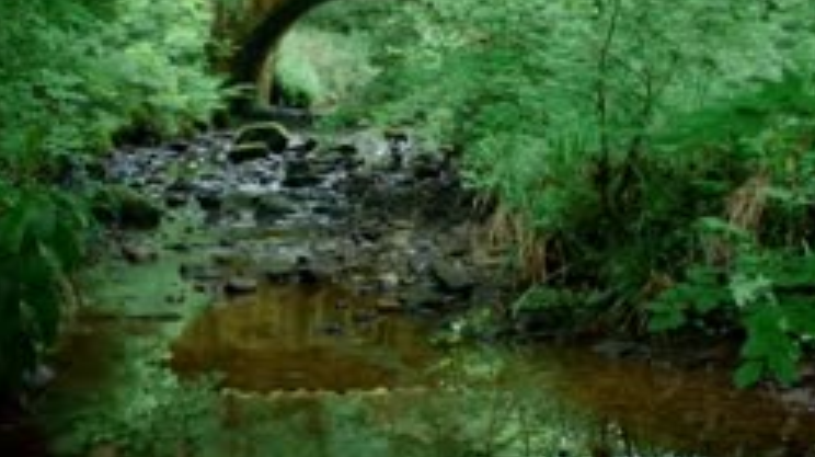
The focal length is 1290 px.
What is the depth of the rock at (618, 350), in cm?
584.8
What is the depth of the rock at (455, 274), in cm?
735.4
